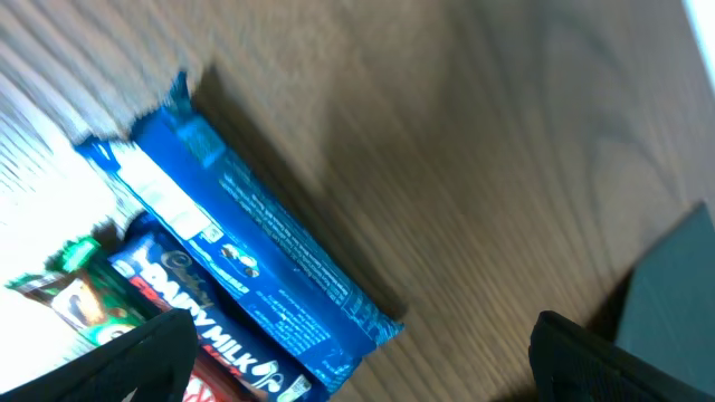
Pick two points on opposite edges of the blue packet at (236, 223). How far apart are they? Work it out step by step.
Real span ~ 15.3 cm
Endpoints: (138, 119), (361, 356)
Span in pixels = sqrt((361 - 138)**2 + (356 - 119)**2) = 325 px
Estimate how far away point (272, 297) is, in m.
0.17
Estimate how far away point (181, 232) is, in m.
0.15
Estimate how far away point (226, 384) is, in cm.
19.3
